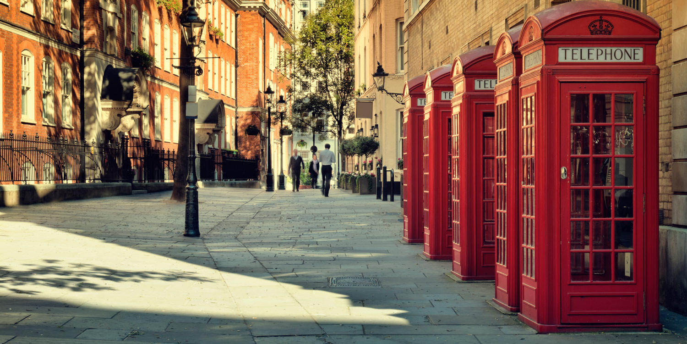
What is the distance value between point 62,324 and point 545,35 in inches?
174

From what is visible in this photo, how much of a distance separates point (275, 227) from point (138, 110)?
57.1ft

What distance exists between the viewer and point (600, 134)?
233 inches

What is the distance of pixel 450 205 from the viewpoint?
10.3 meters

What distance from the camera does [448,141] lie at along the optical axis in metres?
10.2

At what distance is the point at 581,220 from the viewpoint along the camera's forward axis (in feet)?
19.6

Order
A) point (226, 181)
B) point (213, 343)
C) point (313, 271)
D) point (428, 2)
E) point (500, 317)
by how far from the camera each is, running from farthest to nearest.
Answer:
point (226, 181)
point (428, 2)
point (313, 271)
point (500, 317)
point (213, 343)

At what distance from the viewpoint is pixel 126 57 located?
34031mm

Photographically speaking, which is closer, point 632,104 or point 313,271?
point 632,104

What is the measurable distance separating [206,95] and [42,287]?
41029 mm

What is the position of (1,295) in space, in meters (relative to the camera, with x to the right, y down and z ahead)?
(-3.20, 1.15, 7.18)

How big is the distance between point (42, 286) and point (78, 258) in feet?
6.99

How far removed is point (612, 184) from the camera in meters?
5.93

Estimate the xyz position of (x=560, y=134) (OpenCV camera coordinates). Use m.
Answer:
(1.68, -0.29, 5.93)

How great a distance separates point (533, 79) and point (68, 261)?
6.28m

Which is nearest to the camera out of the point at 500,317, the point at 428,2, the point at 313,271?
the point at 500,317

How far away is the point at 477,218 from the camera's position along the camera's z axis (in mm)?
8516

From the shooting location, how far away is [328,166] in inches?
1116

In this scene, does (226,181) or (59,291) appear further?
(226,181)

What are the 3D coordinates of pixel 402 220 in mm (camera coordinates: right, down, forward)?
(1333, 1086, 17250)

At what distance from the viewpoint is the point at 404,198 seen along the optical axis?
1338 centimetres

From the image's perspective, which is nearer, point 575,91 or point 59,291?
point 575,91

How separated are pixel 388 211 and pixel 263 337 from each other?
46.4 feet
